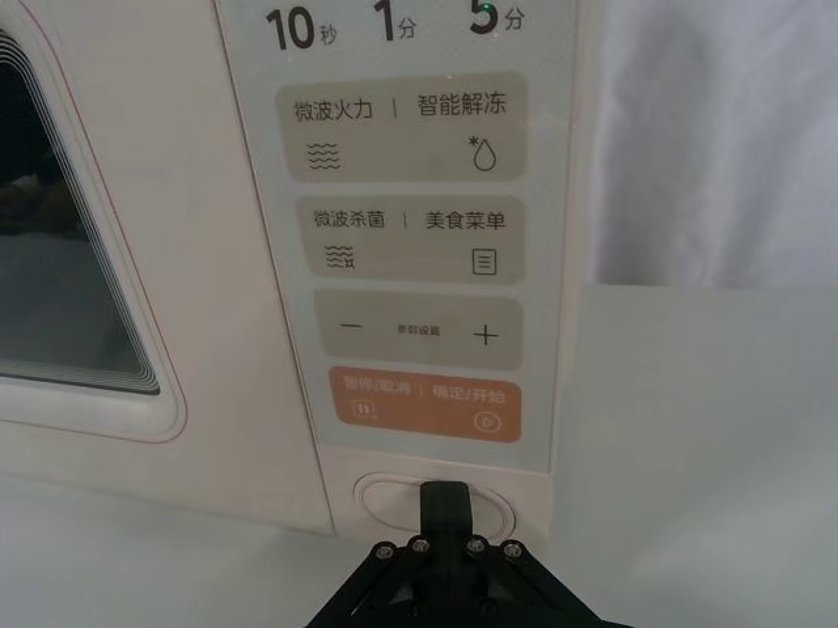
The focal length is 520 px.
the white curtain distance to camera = 40.9 cm.
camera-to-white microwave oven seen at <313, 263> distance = 14.0 cm.
